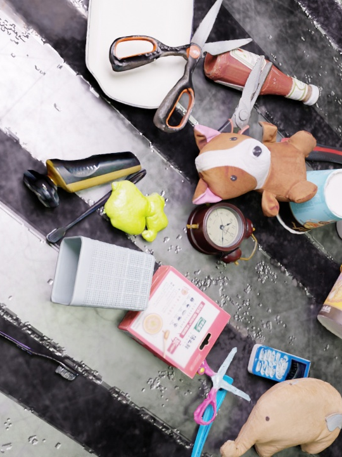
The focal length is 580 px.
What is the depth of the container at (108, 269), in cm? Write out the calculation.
Edge pixels: (55, 267), (151, 284)
Physical span parallel to the image plane ≈ 13.1 cm
Span in the image = √((151 - 55)² + (284 - 267)²) = 97 px
Depth = focal length × physical span / span in the image = 580 × 13.1 / 97 = 78.3 cm
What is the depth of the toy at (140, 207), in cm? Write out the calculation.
Edge pixels: (107, 199), (168, 224)
Physical span parallel to the image plane ≈ 9.4 cm
Span in the image = √((168 - 107)² + (224 - 199)²) = 66 px
Depth = focal length × physical span / span in the image = 580 × 9.4 / 66 = 82.6 cm
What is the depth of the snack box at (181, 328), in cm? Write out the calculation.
Edge pixels: (126, 312), (201, 364)
Physical span parallel to the image plane ≈ 13.4 cm
Span in the image = √((201 - 126)² + (364 - 312)²) = 91 px
Depth = focal length × physical span / span in the image = 580 × 13.4 / 91 = 85.4 cm
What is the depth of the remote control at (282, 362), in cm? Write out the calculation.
Edge pixels: (249, 356), (308, 375)
Physical span parallel to the image plane ≈ 10.1 cm
Span in the image = √((308 - 249)² + (375 - 356)²) = 62 px
Depth = focal length × physical span / span in the image = 580 × 10.1 / 62 = 94.5 cm
